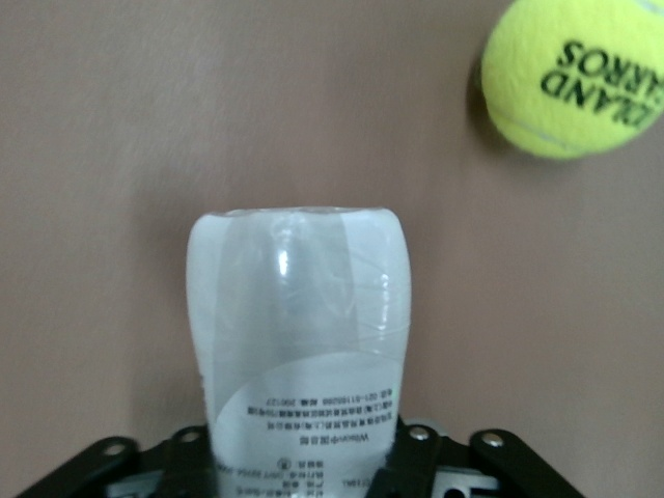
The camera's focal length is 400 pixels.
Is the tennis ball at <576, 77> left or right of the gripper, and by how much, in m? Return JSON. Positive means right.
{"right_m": 0.092}
